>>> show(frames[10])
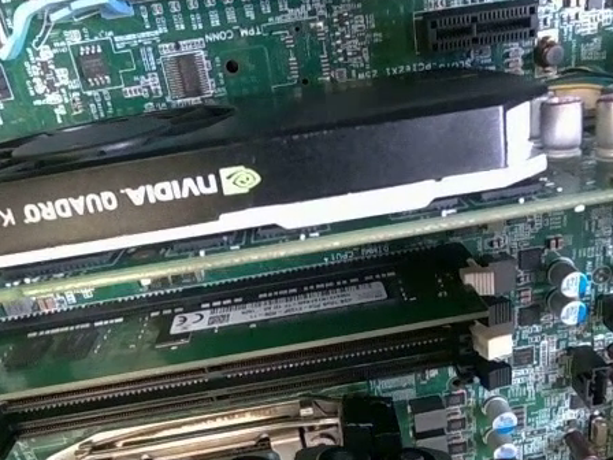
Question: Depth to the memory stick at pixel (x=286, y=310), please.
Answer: From where the picture was taken, the memory stick at pixel (x=286, y=310) is about 0.130 m away.

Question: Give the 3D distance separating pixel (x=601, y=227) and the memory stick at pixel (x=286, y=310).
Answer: The memory stick at pixel (x=286, y=310) lies at a distance from pixel (x=601, y=227) of about 0.092 m.

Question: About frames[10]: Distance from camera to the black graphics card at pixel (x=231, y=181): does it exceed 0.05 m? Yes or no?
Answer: Yes

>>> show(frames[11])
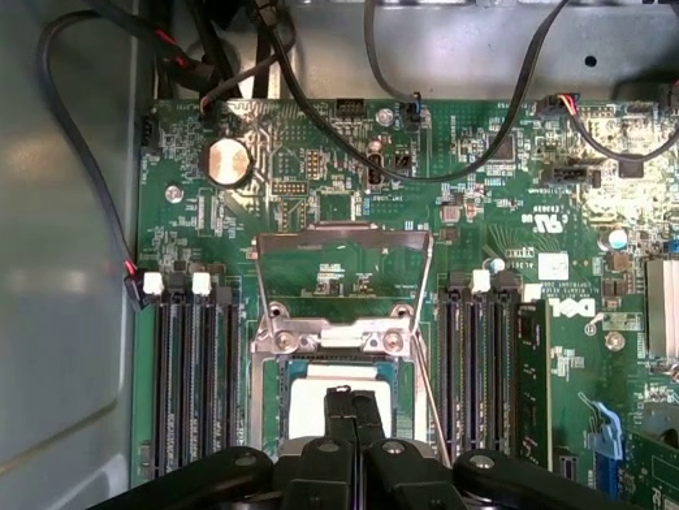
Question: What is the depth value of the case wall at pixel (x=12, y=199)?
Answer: The depth of the case wall at pixel (x=12, y=199) is 0.136 m.

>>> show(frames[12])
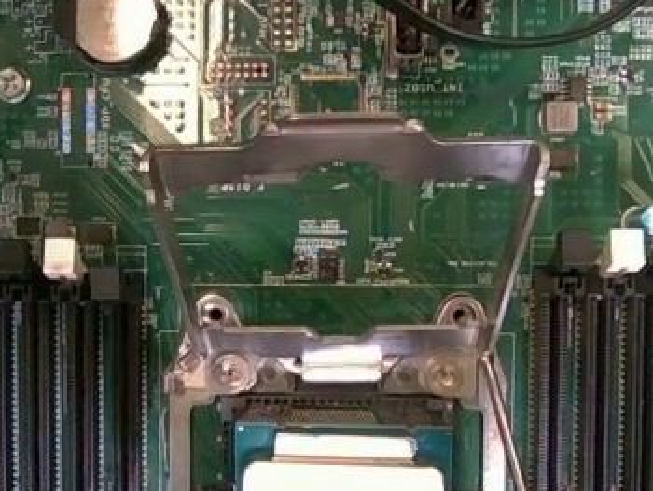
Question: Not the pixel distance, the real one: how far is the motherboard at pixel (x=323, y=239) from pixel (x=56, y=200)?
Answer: The distance from the motherboard at pixel (x=323, y=239) to pixel (x=56, y=200) is 0.062 m.

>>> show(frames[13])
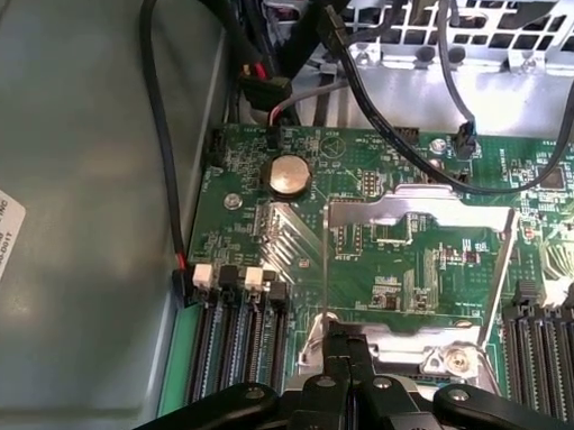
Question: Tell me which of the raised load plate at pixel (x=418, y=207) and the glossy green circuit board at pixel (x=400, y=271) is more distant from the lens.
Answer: Of the raised load plate at pixel (x=418, y=207) and the glossy green circuit board at pixel (x=400, y=271), the one sitting further away is the glossy green circuit board.

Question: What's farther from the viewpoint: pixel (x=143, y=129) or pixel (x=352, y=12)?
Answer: Checking pixel (x=143, y=129) against pixel (x=352, y=12), the farther from the camera turns out to be pixel (x=352, y=12).

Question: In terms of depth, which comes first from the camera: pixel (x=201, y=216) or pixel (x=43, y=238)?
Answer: In the comparison between pixel (x=201, y=216) and pixel (x=43, y=238), the closer to the camera is pixel (x=43, y=238).

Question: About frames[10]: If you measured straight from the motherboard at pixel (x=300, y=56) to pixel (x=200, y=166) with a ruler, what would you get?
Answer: The segment joining the motherboard at pixel (x=300, y=56) and pixel (x=200, y=166) has a length of 0.072 m.

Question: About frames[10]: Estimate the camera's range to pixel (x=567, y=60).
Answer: Measured from the camera, pixel (x=567, y=60) is 0.132 m away.

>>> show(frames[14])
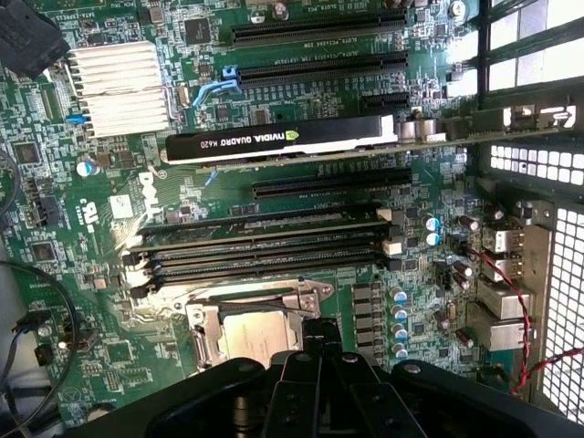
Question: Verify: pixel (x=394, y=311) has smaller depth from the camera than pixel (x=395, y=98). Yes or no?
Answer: No

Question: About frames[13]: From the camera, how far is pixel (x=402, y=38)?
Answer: Pixel (x=402, y=38) has a depth from the camera of 0.242 m.

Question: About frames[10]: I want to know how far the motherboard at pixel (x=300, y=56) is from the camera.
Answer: The z-distance from the camera to the motherboard at pixel (x=300, y=56) is 0.128 m.

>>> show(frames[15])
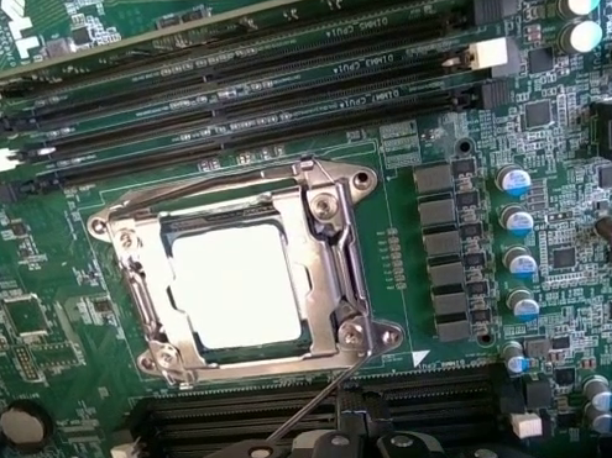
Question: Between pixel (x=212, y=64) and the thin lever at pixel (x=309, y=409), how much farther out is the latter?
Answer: The camera's distance to the thin lever at pixel (x=309, y=409) is greater than its distance to pixel (x=212, y=64) by 0.026 m.

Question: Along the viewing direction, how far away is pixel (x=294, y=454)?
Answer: From the lens, pixel (x=294, y=454) is about 0.104 m away.

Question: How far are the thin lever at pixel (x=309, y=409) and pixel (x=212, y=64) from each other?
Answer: In the real scene, the thin lever at pixel (x=309, y=409) and pixel (x=212, y=64) are separated by 0.121 m, point to point.

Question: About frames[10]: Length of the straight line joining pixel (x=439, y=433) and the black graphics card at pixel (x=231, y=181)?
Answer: The direct distance between pixel (x=439, y=433) and the black graphics card at pixel (x=231, y=181) works out to 0.130 m.

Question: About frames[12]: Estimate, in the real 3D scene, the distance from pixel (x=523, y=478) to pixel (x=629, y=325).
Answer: In the real scene, pixel (x=523, y=478) and pixel (x=629, y=325) are separated by 0.043 m, point to point.

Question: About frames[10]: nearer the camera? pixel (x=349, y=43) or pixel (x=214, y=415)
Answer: From the camera's viewpoint, the closer of pixel (x=349, y=43) and pixel (x=214, y=415) is pixel (x=349, y=43).

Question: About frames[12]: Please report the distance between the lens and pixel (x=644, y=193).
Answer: The depth of pixel (x=644, y=193) is 0.169 m.

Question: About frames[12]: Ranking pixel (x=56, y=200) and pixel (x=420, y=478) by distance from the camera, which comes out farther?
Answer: Of pixel (x=56, y=200) and pixel (x=420, y=478), the more remote from the camera is pixel (x=56, y=200).

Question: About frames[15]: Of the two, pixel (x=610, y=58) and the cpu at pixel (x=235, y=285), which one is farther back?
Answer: Checking pixel (x=610, y=58) against the cpu at pixel (x=235, y=285), the farther from the camera turns out to be the cpu at pixel (x=235, y=285).

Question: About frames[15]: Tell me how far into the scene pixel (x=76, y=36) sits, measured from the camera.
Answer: The camera sees pixel (x=76, y=36) at a depth of 0.156 m.

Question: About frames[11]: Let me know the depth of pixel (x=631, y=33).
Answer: Judging by eye, pixel (x=631, y=33) is 0.255 m from the camera.

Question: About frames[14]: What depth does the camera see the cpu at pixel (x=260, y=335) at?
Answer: From the lens, the cpu at pixel (x=260, y=335) is about 0.224 m away.

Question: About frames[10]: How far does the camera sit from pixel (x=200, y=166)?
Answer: Pixel (x=200, y=166) appears at a camera distance of 0.065 m.

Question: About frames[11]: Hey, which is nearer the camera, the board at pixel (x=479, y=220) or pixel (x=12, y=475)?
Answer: Between the board at pixel (x=479, y=220) and pixel (x=12, y=475), the one that comes first in depth is pixel (x=12, y=475).

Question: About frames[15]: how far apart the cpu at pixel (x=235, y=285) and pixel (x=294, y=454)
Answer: From the cpu at pixel (x=235, y=285) to pixel (x=294, y=454) it is 0.070 m.

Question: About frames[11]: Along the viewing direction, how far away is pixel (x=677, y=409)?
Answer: The picture puts pixel (x=677, y=409) at a depth of 0.190 m.

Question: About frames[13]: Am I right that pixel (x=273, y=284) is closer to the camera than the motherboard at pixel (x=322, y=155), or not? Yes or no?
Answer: Yes

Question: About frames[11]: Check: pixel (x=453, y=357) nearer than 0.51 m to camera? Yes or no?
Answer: Yes

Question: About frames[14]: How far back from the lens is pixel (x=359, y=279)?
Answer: Seen from the camera, pixel (x=359, y=279) lies at a depth of 0.224 m.

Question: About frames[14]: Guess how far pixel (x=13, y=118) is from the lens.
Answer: Pixel (x=13, y=118) is at a depth of 0.194 m.

